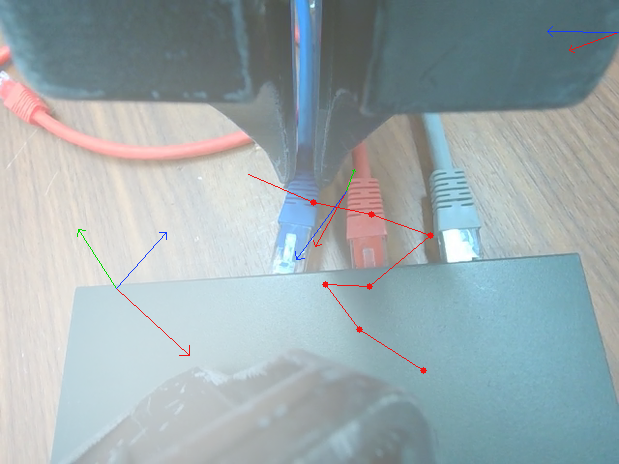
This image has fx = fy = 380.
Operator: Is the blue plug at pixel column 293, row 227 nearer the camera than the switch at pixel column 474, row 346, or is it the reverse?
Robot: The switch.
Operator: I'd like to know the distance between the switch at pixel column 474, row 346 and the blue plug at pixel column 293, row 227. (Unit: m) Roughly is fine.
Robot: 0.07 m.
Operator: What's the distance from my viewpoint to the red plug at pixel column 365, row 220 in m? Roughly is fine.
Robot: 0.13 m.
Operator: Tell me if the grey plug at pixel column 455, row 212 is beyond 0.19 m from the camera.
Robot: No.
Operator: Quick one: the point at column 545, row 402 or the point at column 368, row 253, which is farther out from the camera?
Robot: The point at column 368, row 253.
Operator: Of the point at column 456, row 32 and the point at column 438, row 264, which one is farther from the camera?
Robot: The point at column 438, row 264.
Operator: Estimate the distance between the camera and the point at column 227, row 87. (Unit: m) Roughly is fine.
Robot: 0.03 m.
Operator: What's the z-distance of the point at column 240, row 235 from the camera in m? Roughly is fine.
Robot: 0.15 m.
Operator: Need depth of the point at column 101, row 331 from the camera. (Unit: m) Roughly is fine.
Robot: 0.12 m.
